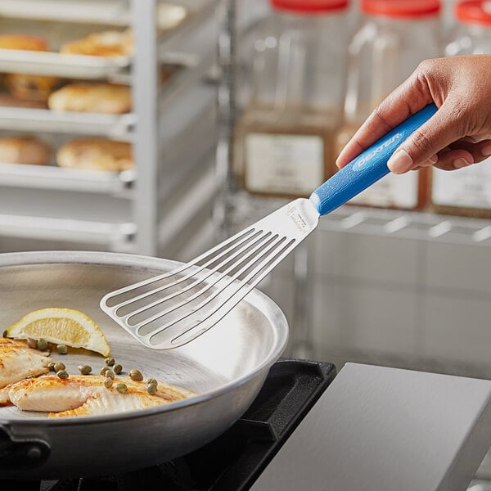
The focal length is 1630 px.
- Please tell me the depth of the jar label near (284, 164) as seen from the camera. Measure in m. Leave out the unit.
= 2.034
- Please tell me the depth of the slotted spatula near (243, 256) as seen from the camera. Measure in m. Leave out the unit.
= 1.278
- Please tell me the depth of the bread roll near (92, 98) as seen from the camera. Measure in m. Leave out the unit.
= 2.119
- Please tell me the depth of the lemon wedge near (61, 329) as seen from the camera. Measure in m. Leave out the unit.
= 1.220
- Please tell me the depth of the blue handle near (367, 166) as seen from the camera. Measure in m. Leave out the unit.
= 1.213
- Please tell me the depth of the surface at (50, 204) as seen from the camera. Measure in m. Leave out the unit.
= 2.245
